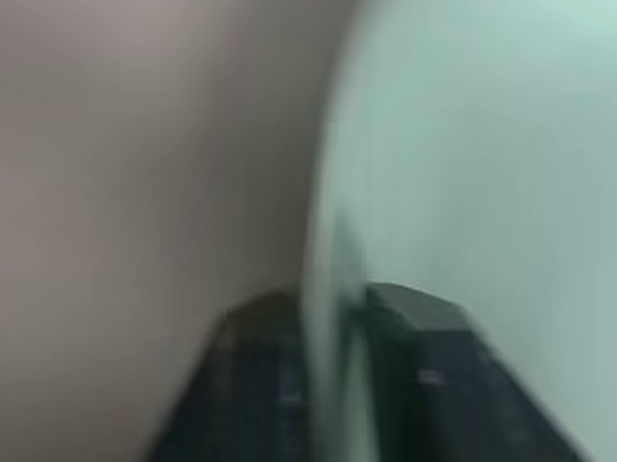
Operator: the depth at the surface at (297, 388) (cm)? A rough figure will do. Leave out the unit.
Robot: 8
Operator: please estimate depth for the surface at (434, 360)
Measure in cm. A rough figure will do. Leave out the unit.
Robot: 8
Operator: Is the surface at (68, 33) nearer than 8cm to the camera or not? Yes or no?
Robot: No
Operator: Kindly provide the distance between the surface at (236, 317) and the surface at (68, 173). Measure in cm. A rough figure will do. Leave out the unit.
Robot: 3
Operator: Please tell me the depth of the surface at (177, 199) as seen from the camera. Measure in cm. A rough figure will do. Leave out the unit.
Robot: 11
